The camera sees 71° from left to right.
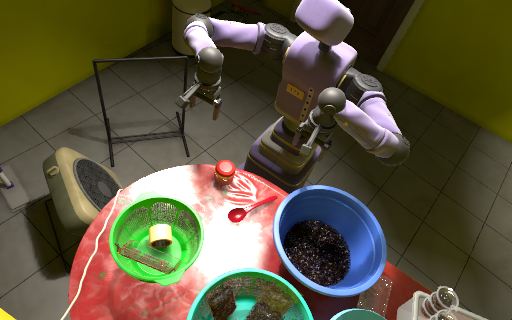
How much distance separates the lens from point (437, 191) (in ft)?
7.396

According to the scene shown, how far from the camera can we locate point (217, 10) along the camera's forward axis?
9.722 ft

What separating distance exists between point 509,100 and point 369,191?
130.7 cm

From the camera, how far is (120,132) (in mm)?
2043

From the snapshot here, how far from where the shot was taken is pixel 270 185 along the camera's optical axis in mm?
1150

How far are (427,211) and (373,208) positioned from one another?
351 millimetres

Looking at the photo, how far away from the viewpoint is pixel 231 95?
2.400m

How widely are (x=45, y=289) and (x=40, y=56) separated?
1.170 metres

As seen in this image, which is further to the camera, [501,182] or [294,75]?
[501,182]

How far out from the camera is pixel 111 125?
6.756 ft

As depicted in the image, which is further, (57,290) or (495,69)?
(495,69)

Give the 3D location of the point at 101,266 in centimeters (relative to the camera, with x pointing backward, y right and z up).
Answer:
(-90.2, -38.8, -26.7)

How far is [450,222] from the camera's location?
2128 millimetres

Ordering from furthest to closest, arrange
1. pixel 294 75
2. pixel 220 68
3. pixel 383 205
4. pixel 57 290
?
pixel 383 205 > pixel 57 290 > pixel 294 75 > pixel 220 68

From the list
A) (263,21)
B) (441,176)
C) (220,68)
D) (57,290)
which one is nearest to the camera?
(220,68)

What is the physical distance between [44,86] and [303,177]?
1.550 m

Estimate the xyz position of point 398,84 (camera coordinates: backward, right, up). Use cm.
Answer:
(-284.9, 112.9, 59.8)

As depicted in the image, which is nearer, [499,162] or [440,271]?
[440,271]

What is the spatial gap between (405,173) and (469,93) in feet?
2.986

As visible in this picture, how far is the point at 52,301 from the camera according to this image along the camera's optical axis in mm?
1474

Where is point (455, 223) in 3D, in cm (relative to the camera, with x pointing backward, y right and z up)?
(-213.1, 118.2, -37.6)

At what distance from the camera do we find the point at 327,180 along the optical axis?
2133mm

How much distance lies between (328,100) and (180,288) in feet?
1.925
